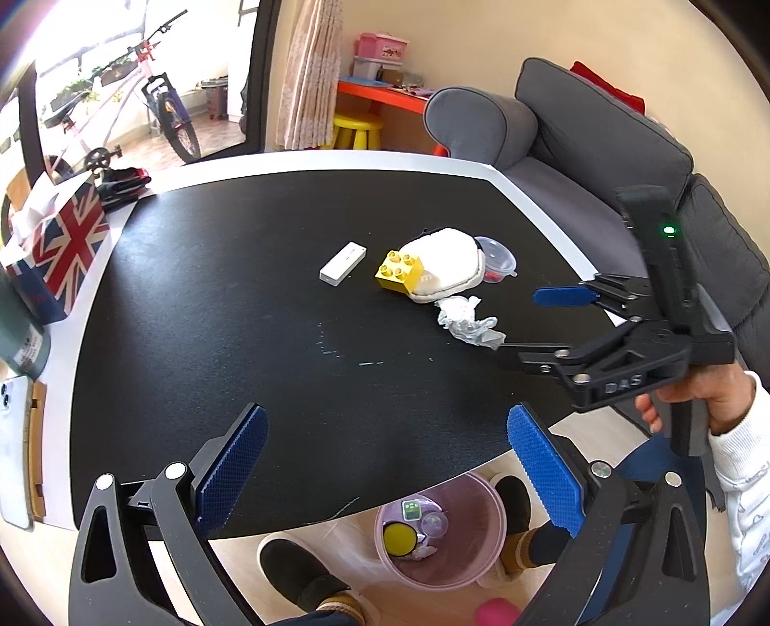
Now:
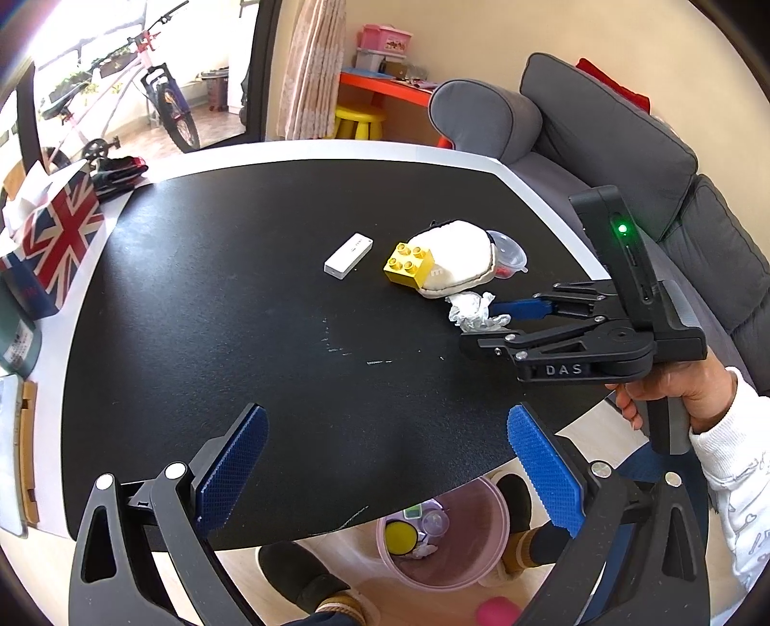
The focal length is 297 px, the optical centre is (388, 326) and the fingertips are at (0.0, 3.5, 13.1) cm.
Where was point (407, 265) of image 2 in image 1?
[397, 271]
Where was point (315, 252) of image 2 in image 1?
[312, 258]
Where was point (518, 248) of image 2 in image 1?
[508, 253]
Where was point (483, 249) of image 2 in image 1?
[470, 255]
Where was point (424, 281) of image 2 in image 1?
[414, 286]
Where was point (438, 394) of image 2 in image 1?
[427, 394]
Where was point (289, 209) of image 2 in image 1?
[287, 218]
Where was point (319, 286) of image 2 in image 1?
[315, 292]
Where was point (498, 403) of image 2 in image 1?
[483, 400]
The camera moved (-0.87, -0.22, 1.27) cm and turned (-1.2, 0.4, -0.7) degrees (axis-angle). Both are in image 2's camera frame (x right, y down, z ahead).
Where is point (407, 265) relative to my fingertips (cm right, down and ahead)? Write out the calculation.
Same point in image 1: (397, 271)
Lens distortion: too large to triangulate
Depth by eye ≈ 24.0 cm
Right of the camera = (x − centre x) × depth ÷ focal length = (407 − 388) × 24.0 ÷ 297 = 1.5 cm
Down from the camera = (y − centre y) × depth ÷ focal length = (265 − 326) × 24.0 ÷ 297 = -4.9 cm
Offset = (right, down, depth) − fingertips = (1.5, -4.9, 24.0) − (0.0, 3.5, 13.1) = (1.5, -8.4, 10.9) cm
Between the fingers? no
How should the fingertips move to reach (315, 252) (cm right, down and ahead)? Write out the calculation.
Same point in image 1: (312, 258)
Lens distortion: small
With the camera's turn undone = (312, 258) rotated by (1.2, -0.4, 0.7) degrees = (310, 250)
Disparity in x = 310 − 315 = -5 px, too small to triangulate
Depth by eye ≈ 26.8 cm
Right of the camera ≈ -6.9 cm
Down from the camera ≈ -7.0 cm
Offset = (right, down, depth) − fingertips = (-6.9, -7.0, 26.8) − (0.0, 3.5, 13.1) = (-6.9, -10.5, 13.7) cm
Between the fingers? no
